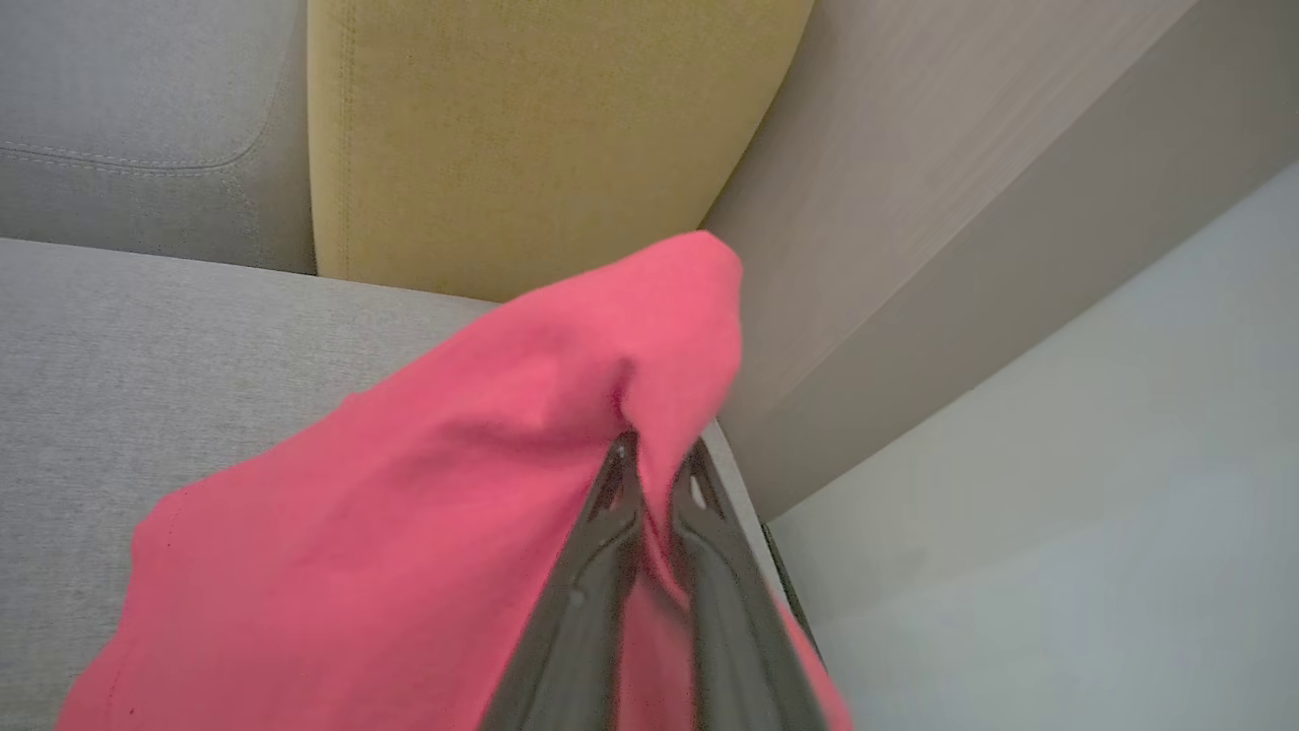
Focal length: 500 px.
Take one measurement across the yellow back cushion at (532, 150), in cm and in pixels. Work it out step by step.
Real size ≈ 31.0 cm
Edges: (310, 150), (744, 150)
Size in pixels = 744 - 310 = 434 px
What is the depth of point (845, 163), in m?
0.34
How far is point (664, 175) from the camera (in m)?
0.38
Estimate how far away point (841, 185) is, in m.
0.34
